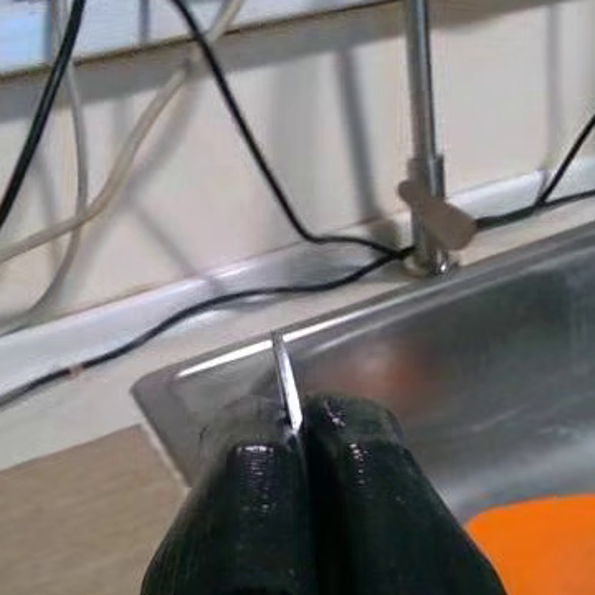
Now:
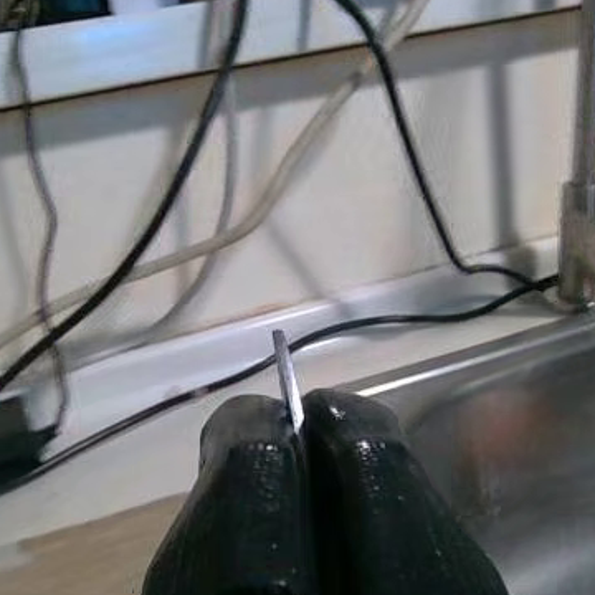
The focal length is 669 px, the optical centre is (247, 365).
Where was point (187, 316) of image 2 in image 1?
[64, 299]
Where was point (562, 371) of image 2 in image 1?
[413, 329]
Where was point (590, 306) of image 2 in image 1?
[442, 270]
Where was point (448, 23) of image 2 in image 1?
[282, 15]
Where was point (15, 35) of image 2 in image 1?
out of view
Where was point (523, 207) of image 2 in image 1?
[381, 183]
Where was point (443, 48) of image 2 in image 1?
[288, 37]
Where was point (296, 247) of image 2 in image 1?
[164, 228]
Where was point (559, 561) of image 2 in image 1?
hidden
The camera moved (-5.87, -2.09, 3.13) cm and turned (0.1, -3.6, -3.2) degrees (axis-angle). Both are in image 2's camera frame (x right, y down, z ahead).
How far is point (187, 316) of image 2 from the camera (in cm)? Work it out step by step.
Same point in image 1: (64, 299)
Lens distortion: small
With the camera's turn undone = (64, 299) rotated by (-0.1, 3.6, 3.2) degrees = (112, 292)
Parallax in x = 112 − 187 = -75 px
Pixels from centre = 112 − 247 = -135 px
Depth = (focal length × move right − pixels from centre × move ahead) / parallax = (669 × (-5.87) − (-135) × 3.13) / (-75) = (-3927.03 − (-422.55)) / (-75) = -3504.48 / (-75) = 46.7 cm
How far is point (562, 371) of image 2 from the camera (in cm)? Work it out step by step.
Same point in image 1: (413, 329)
Lens distortion: small
With the camera's turn undone = (413, 329) rotated by (-0.1, 3.6, 3.2) degrees = (460, 340)
Parallax in x = 460 − 562 = -102 px
Pixels from centre = 460 − 247 = 213 px
Depth = (focal length × move right − pixels from centre × move ahead) / parallax = (669 × (-5.87) − 213 × 3.13) / (-102) = (-3927.03 − 666.69) / (-102) = -4593.72 / (-102) = 45.0 cm
